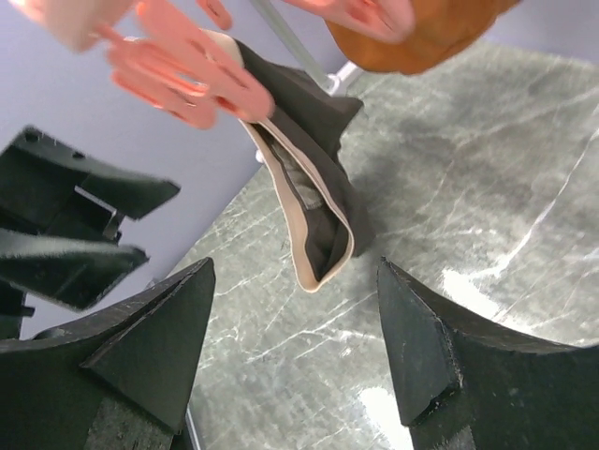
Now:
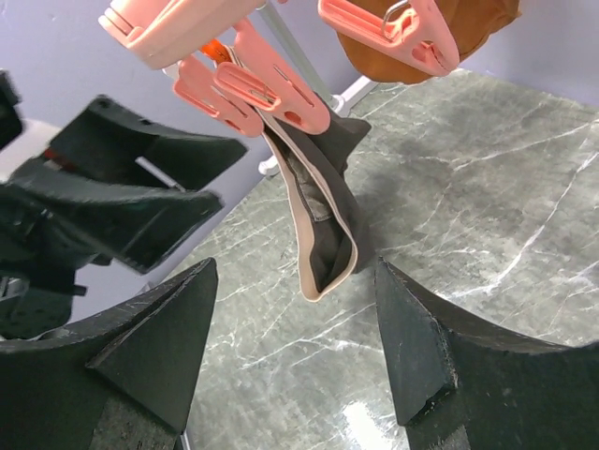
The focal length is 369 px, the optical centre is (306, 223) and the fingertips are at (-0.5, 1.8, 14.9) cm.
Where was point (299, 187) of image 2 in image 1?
[286, 175]
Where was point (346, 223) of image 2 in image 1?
[341, 209]
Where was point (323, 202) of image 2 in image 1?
[314, 188]
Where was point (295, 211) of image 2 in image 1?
[283, 200]
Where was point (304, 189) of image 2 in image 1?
[293, 176]
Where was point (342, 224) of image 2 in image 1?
[335, 211]
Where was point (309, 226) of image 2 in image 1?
[300, 215]
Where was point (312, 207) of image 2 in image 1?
[302, 195]
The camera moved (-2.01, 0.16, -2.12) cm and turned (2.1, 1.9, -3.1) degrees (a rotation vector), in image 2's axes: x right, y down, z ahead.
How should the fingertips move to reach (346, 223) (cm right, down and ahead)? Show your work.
Match in image 1: (341, 209)
Lens distortion: small
Without the rotation = (341, 209) rotated by (-2.1, -1.9, 3.1) degrees = (329, 224)
Shift in x = 329 - 346 = -17 px
Pixels from centre = 329 - 306 = 23 px
Depth = (focal length · move right - pixels from centre · move ahead) / shift = (369 · (-2.01) - 23 · (-2.12)) / (-17) = (-741.69 - (-48.76)) / (-17) = -692.93 / (-17) = 40.8 cm
Right of the camera = (x - centre x) · depth / focal length = (346 - 306) · 40.8 / 369 = 4.4 cm
Down from the camera = (y - centre y) · depth / focal length = (223 - 223) · 40.8 / 369 = 0.0 cm
From the fingertips = (right, down, depth) - fingertips = (4.4, 0.0, 40.8) - (-0.5, 1.8, 14.9) = (4.9, -1.8, 25.9) cm
Is that point where the fingertips would close? no
